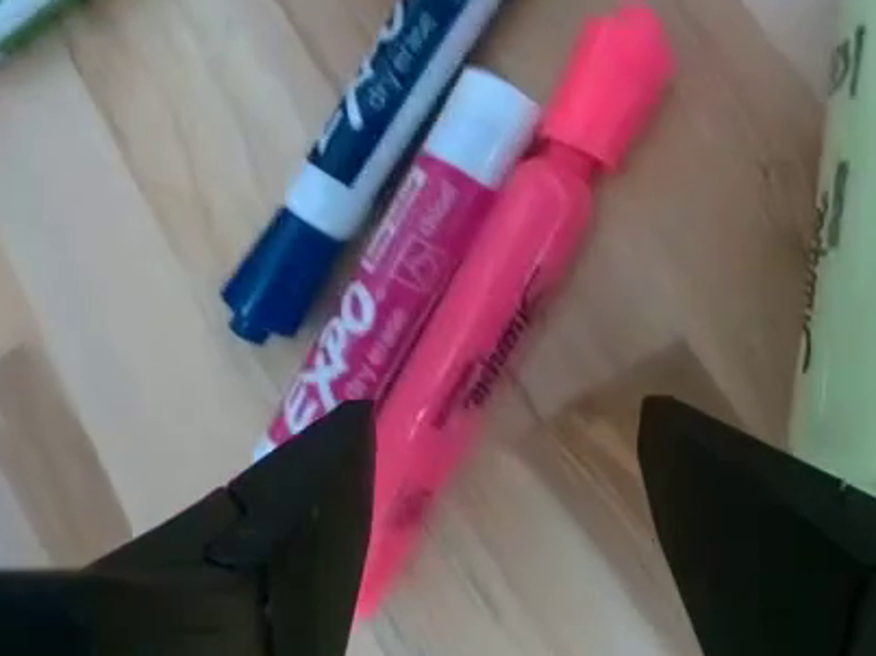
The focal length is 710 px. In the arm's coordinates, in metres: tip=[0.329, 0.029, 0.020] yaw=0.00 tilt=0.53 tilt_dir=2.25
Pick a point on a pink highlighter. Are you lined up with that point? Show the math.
Pink highlighter: at (511, 283)
Where the gripper would land: (559, 415)
Error right in the picture ≈ -0.005 m
Error up in the picture ≈ 0.025 m
Picture right, in the arm's axes = (cos(yaw), sin(yaw)) = (cos(0.00), sin(0.00)) = (1.000, 0.000)
Picture up, in the arm's axes = (-sin(yaw), cos(yaw)) = (0.000, 1.000)
Move = error right · picture right + error up · picture up = -0.005 · (1.000, 0.000) + 0.025 · (0.000, 1.000) = (-0.005, 0.025) m
Target = tip + move = (0.329, 0.029) + (-0.005, 0.025) = (0.324, 0.054) m
Length of the move = √((-0.005)² + 0.025²) = 0.025 m
Lined up (within 0.02 m)? 0.025 ≥ 0.02, so no
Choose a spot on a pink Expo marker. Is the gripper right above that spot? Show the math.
Pink Expo marker: at (405, 263)
Where the gripper would land: (559, 415)
Error right in the picture ≈ -0.025 m
Error up in the picture ≈ 0.029 m
Picture right, in the arm's axes = (cos(yaw), sin(yaw)) = (cos(0.00), sin(0.00)) = (1.000, 0.000)
Picture up, in the arm's axes = (-sin(yaw), cos(yaw)) = (0.000, 1.000)
Move = error right · picture right + error up · picture up = -0.025 · (1.000, 0.000) + 0.029 · (0.000, 1.000) = (-0.025, 0.029) m
Target = tip + move = (0.329, 0.029) + (-0.025, 0.029) = (0.304, 0.058) m
Length of the move = √((-0.025)² + 0.029²) = 0.038 m
Lined up (within 0.02 m)? 0.038 ≥ 0.02, so no
